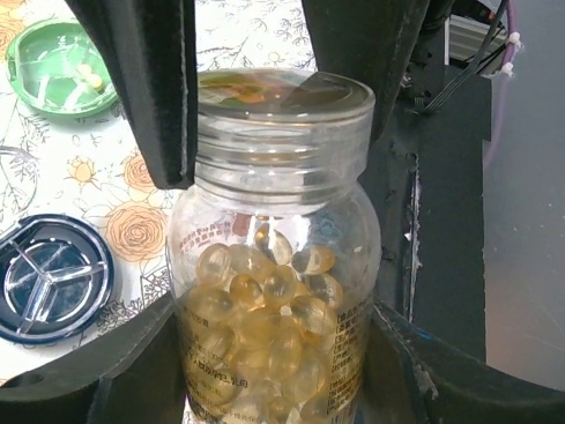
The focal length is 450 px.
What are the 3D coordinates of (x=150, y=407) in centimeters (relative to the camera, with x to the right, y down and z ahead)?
(-2.9, 4.3, 9.6)

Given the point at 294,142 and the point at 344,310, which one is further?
the point at 344,310

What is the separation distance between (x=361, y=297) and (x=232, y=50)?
29.2 cm

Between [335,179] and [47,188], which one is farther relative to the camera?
[47,188]

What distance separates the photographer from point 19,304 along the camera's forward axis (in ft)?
0.80

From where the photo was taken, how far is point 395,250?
1.042ft

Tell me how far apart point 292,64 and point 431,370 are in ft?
1.03

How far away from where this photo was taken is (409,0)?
0.09 m

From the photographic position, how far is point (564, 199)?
14.38 inches

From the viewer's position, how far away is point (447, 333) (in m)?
0.30

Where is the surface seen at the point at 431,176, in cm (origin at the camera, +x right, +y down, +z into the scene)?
(11.3, -2.7, 34.5)

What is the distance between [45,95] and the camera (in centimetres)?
29.1

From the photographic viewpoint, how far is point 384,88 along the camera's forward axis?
96 mm

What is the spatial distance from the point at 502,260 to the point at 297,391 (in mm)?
278

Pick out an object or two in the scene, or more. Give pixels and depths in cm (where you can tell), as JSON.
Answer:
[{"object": "round dark-blue tin", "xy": [43, 279], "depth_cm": 25.3}, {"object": "clear amber bottle", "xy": [270, 309]}]

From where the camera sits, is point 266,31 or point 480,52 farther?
point 480,52

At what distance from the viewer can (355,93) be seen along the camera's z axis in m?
0.09
